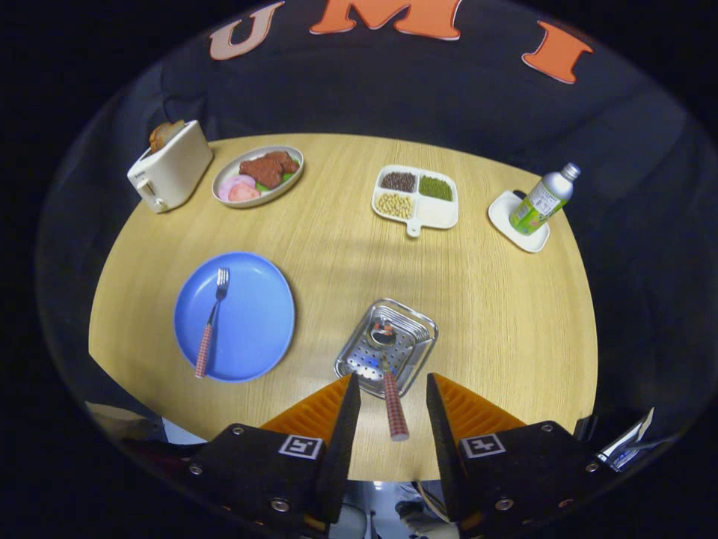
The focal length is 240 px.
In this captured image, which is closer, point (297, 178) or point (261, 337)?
point (261, 337)

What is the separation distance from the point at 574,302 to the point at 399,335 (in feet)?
1.107

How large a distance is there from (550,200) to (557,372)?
0.317m

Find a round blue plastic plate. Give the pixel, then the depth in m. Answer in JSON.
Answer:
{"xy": [235, 317], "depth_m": 0.310}

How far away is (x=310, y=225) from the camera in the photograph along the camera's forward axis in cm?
39.0

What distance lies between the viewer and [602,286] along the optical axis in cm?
52.5

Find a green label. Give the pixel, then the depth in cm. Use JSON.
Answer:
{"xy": [543, 200], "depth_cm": 28.8}

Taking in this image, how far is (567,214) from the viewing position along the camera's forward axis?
620 mm

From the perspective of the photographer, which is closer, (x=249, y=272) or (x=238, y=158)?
(x=249, y=272)

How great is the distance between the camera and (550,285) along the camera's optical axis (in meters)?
0.330

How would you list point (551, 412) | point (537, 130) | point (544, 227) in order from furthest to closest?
point (537, 130) → point (544, 227) → point (551, 412)

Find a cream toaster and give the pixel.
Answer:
[170, 174]

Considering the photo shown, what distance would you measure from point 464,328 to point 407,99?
0.613 metres

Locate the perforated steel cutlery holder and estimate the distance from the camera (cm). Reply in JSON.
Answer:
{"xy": [387, 346], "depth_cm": 28.2}

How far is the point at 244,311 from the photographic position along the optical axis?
0.314 m

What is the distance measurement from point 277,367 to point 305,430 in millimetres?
231

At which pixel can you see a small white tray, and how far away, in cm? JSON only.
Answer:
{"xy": [503, 211], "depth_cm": 39.9}

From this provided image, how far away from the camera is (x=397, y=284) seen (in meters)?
0.339

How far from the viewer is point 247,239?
379 mm

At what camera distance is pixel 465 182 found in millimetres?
444

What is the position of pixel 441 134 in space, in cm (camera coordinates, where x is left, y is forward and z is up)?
(-21.0, 55.1, 43.3)

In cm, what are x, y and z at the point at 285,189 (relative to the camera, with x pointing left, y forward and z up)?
(13.8, 41.3, 16.7)
